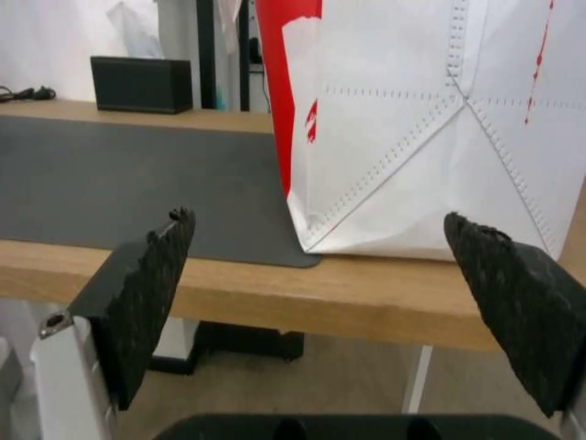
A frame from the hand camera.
the surface at 309,376/the surface at 395,125 closer to camera:
surface at 395,125
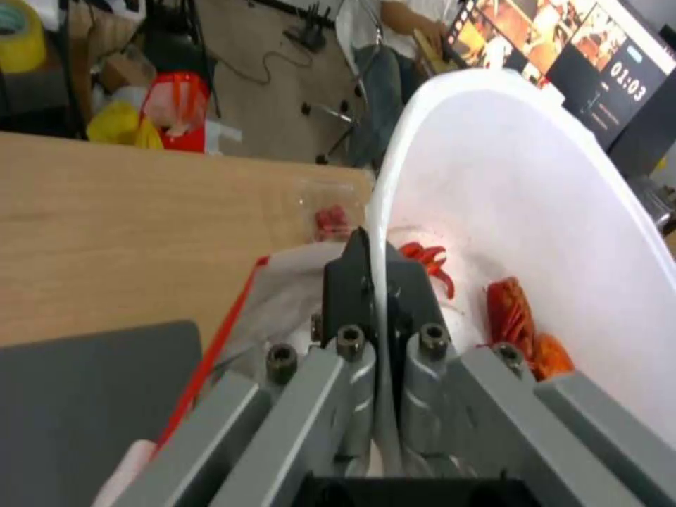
the surface at 623,360/the surface at 191,337 closer to camera:
surface at 623,360
